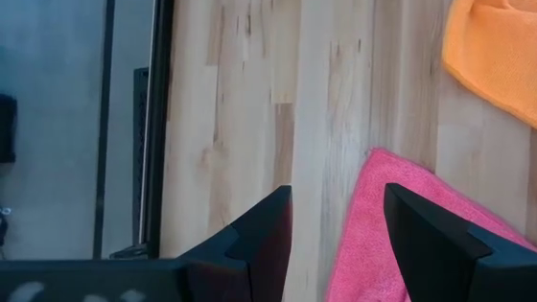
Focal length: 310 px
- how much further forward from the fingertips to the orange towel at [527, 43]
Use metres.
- about 0.220 metres
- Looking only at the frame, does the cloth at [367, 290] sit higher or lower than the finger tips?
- lower
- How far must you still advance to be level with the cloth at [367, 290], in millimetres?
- about 178 millimetres
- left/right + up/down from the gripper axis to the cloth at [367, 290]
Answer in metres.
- right 0.058 metres; down 0.223 metres
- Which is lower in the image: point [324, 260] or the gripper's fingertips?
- point [324, 260]
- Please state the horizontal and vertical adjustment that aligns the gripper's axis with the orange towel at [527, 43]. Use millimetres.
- right 204 millimetres; up 45 millimetres
